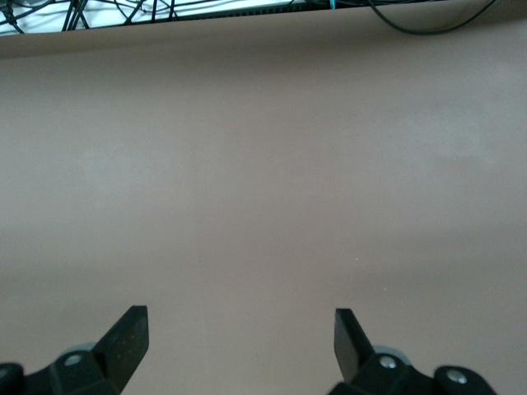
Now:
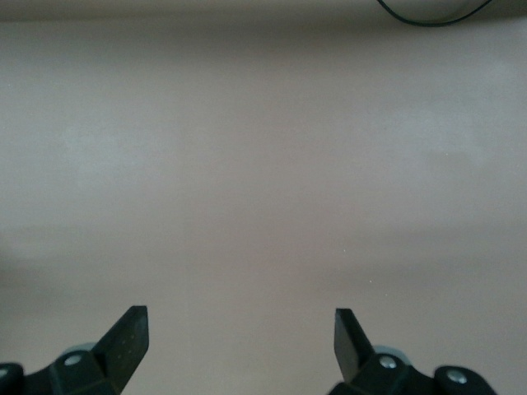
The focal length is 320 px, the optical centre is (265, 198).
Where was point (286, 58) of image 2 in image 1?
[290, 74]
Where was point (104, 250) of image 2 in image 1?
[122, 267]
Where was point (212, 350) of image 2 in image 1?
[229, 363]
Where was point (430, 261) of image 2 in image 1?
[444, 267]
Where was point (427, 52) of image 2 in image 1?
[429, 59]
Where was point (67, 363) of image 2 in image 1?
on the gripper
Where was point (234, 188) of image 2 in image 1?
[244, 202]
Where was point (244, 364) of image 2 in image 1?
[262, 376]
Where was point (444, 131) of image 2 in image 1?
[450, 136]
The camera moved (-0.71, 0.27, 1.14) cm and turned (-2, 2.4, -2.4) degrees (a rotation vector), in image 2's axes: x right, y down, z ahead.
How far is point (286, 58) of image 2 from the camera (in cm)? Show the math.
In image 1: (290, 74)
Lens distortion: small
Corrected for the turn = (290, 74) rotated by (2, -2.4, 2.4) degrees = (282, 62)
Parallax in x = 282 - 286 = -4 px, too small to triangulate
Depth ~ 57.3 cm
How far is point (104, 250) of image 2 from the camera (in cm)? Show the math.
In image 1: (122, 267)
Lens distortion: small
Corrected for the turn = (122, 267) rotated by (2, -2.4, 2.4) degrees = (104, 250)
Parallax in x = 104 - 104 = 0 px, too small to triangulate
Depth ~ 59.0 cm
